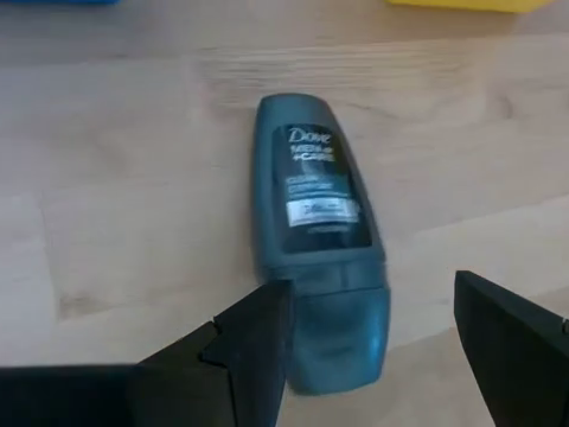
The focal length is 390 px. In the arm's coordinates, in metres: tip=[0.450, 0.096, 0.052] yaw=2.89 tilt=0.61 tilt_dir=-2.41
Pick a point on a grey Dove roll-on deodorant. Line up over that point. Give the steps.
Grey Dove roll-on deodorant: pixel (317, 237)
Where the gripper would land: (349, 283)
Gap right in the picture ~ -0.010 m
Gap up in the picture ~ 0.015 m
Picture right, in the arm's axes = (cos(yaw), sin(yaw)) = (cos(2.89), sin(2.89)) = (-0.969, 0.249)
Picture up, in the arm's axes = (-sin(yaw), cos(yaw)) = (-0.249, -0.969)
Move = gap right * picture right + gap up * picture up = -0.010 * (-0.969, 0.249) + 0.015 * (-0.249, -0.969) = (0.006, -0.017) m
New position = tip + move = (0.450, 0.096) + (0.006, -0.017) = (0.456, 0.079) m
Distance to move = sqrt(0.006**2 + (-0.017)**2) = 0.018 m
Lined up to begin with (within 0.02 m)? 0.018 < 0.02, so yes
